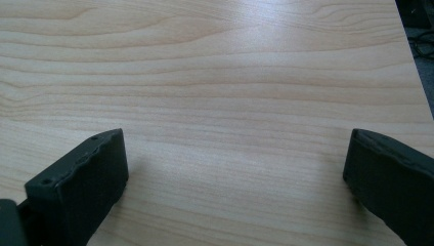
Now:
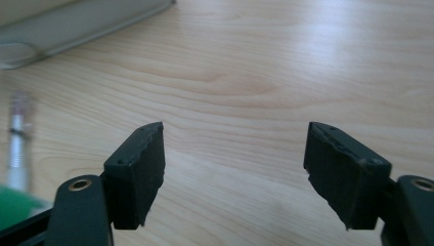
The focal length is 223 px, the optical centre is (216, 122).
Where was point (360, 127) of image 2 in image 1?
[268, 56]
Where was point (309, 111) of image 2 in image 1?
[205, 43]
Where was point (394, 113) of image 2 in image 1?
[306, 36]
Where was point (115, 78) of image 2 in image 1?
out of view
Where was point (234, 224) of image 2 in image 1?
hidden
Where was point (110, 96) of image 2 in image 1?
out of view
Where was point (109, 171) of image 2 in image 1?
on the gripper
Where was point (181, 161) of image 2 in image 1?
[15, 134]
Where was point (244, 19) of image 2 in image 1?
out of view
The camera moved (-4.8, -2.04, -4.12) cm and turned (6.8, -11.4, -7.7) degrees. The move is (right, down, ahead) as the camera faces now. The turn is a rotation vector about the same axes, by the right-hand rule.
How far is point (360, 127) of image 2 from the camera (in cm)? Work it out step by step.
Same point in image 1: (268, 56)
Lens distortion: small
With the camera's turn undone = (268, 56) rotated by (-6.8, 11.4, 7.7) degrees = (323, 91)
Parallax in x = 323 - 360 = -37 px
Pixels from centre = 323 - 216 = 107 px
Depth = (focal length * move right - pixels from centre * move ahead) / parallax = (223 * (-4.8) - 107 * (-4.12)) / (-37) = (-1070.4 - (-440.84)) / (-37) = -629.56 / (-37) = 17.0 cm
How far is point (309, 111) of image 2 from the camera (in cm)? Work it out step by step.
Same point in image 1: (205, 43)
Lens distortion: small
With the camera's turn undone = (205, 43) rotated by (-6.8, 11.4, 7.7) degrees = (258, 73)
Parallax in x = 258 - 309 = -51 px
Pixels from centre = 258 - 216 = 42 px
Depth = (focal length * move right - pixels from centre * move ahead) / parallax = (223 * (-4.8) - 42 * (-4.12)) / (-51) = (-1070.4 - (-173.04)) / (-51) = -897.36 / (-51) = 17.6 cm
